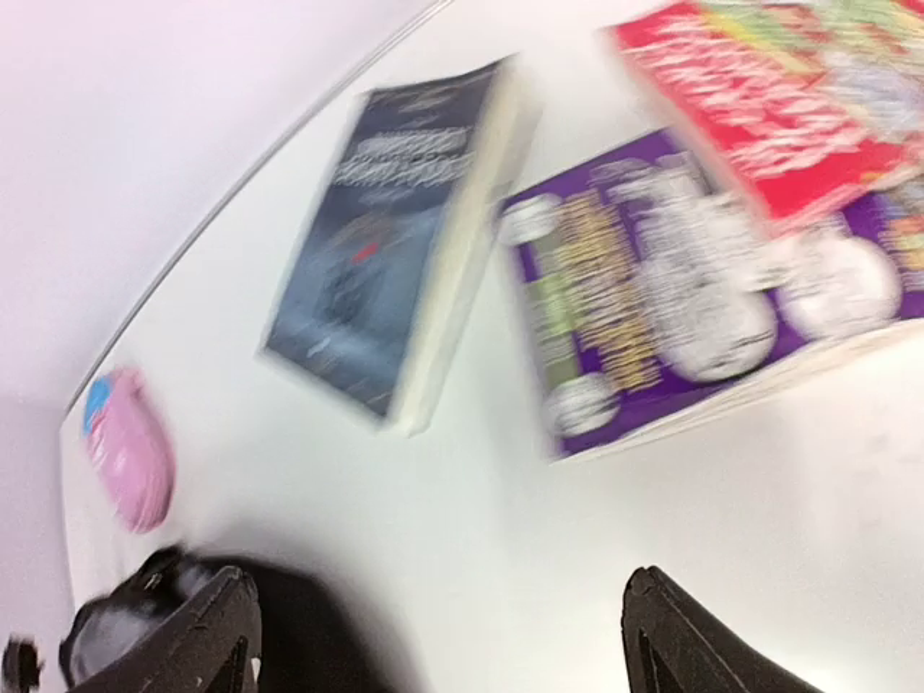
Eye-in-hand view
<question>Is the gripper's left side, from the camera's view, the side facing the red book at (780, 101)?</question>
<answer>no</answer>
<question>Pushing the purple book at (680, 290) leftward: does that bring it nearer the image centre?</question>
<answer>yes</answer>
<question>If the purple book at (680, 290) were slid straight up to the top edge of the photo, would it still be in the left half?</question>
<answer>no</answer>
<question>As the wrist camera sees it, which direction, left or right, brings the gripper toward contact with the red book at (780, 101)?</question>
<answer>right</answer>
